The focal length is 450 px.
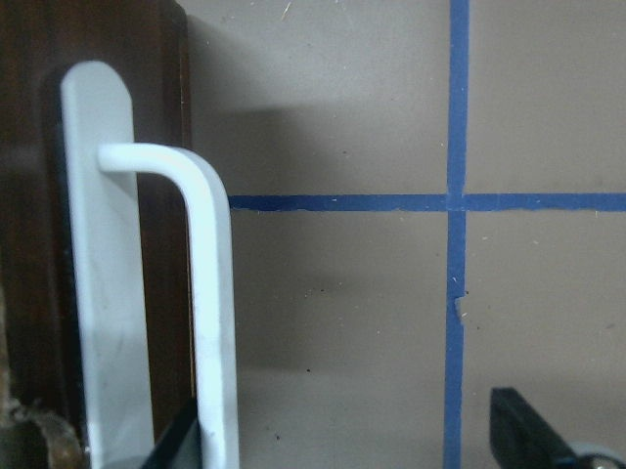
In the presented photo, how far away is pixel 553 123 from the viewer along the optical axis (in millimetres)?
241

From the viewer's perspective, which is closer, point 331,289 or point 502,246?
point 502,246

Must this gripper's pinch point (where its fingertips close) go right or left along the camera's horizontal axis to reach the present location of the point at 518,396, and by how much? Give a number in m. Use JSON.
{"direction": "right", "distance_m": 0.049}

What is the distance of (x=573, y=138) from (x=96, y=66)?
228 mm

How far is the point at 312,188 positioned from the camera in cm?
26.9

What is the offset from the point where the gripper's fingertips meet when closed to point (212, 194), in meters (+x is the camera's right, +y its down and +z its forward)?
(-0.043, -0.070, -0.022)

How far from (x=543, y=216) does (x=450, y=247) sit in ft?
0.17

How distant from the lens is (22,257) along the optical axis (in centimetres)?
13.5

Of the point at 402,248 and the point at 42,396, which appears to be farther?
the point at 402,248

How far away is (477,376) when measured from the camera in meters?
0.26

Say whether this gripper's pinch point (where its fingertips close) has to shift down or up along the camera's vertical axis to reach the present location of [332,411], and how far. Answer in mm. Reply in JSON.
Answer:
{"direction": "down", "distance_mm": 52}

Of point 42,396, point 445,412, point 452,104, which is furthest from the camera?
point 445,412

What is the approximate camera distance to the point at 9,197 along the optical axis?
132mm

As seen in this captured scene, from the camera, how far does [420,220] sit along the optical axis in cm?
25.9

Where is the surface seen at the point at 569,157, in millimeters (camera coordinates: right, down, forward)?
(136, -42, 241)

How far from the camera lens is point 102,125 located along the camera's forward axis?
14.8 centimetres

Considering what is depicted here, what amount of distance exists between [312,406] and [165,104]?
7.85 inches

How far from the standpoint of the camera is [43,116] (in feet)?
0.46

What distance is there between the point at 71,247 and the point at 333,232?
154 mm

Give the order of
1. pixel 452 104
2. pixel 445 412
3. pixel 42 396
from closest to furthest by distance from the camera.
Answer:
pixel 42 396, pixel 452 104, pixel 445 412

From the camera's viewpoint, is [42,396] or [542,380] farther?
[542,380]

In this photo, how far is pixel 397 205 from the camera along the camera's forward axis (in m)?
0.26

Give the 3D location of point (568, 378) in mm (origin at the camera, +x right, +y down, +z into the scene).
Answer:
(143, 80, 254)

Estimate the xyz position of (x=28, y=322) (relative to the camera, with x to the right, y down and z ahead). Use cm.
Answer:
(-8.6, 2.6, 13.6)

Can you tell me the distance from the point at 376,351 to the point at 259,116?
0.514 ft

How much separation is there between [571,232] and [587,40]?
100 millimetres

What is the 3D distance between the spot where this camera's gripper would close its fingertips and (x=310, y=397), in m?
0.13
